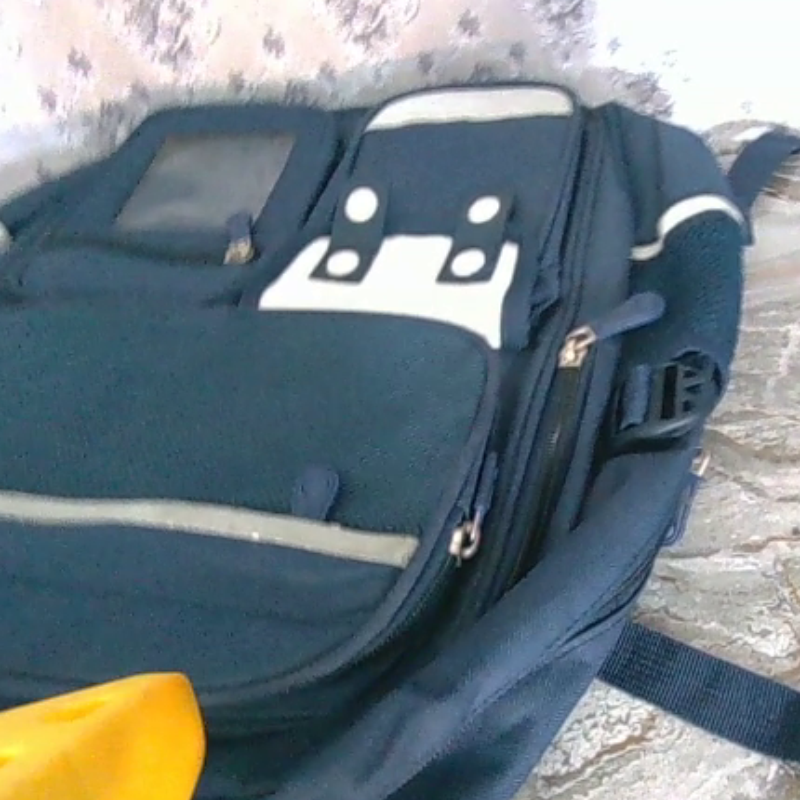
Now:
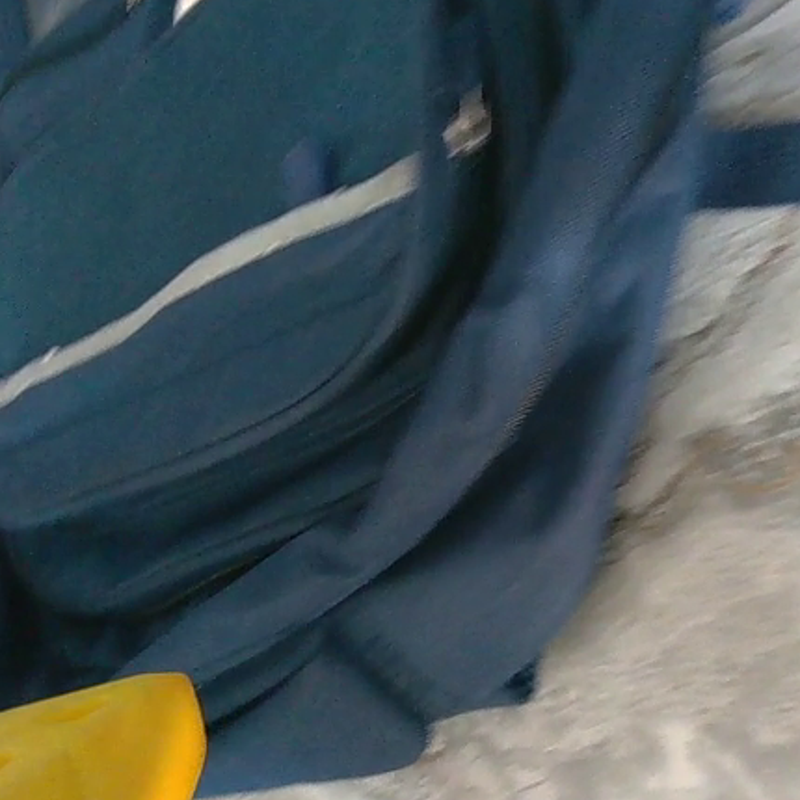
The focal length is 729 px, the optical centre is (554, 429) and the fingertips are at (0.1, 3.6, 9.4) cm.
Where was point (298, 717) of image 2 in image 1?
out of view
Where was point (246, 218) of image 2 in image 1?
[244, 496]
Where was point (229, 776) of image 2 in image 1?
out of view
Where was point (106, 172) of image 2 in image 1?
[122, 369]
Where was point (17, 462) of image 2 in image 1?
out of view
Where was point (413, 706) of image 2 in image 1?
out of view
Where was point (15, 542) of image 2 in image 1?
out of view
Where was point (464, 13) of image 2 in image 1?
[493, 450]
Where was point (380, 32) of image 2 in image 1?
[434, 432]
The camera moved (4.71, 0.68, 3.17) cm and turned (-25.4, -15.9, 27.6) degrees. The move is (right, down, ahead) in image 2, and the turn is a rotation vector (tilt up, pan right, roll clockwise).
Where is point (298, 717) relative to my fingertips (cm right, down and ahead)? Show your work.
Same point in image 1: out of view, so can't triangulate
Estimated depth ≈ 18.7 cm
Right of the camera = (x − centre x) × depth ÷ focal length = (298 − 554) × 18.7 ÷ 729 = -6.6 cm
Down from the camera = (y − centre y) × depth ÷ focal length = (717 − 429) × 18.7 ÷ 729 = 7.4 cm
From the fingertips = (right, down, depth) − fingertips = (-6.6, 7.4, 18.7) − (0.1, 3.6, 9.4) = (-6.7, 3.8, 9.3) cm
If I closed now, would that point be between the fingertips? no
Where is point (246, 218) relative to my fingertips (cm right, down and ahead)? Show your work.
Same point in image 1: (244, 496)
Lens distortion: small
Without the rotation = (244, 496) rotated by (25.4, 15.9, -27.6) degrees = (440, 266)
Shift in x = 440 − 246 = 194 px
Pixels from centre = 440 − 554 = -114 px
Depth = (focal length × move right − pixels from centre × move ahead) ÷ shift = (729 × 4.71 − (-114) × 3.17) ÷ 194 = (3433.59 − (-361.38)) ÷ 194 = 3794.97 ÷ 194 = 19.6 cm
Right of the camera = (x − centre x) × depth ÷ focal length = (246 − 554) × 19.6 ÷ 729 = -8.3 cm
Down from the camera = (y − centre y) × depth ÷ focal length = (218 − 429) × 19.6 ÷ 729 = -5.7 cm
From the fingertips = (right, down, depth) − fingertips = (-8.3, -5.7, 19.6) − (0.1, 3.6, 9.4) = (-8.4, -9.3, 10.2) cm
If I closed now, would that point be between the fingertips? no
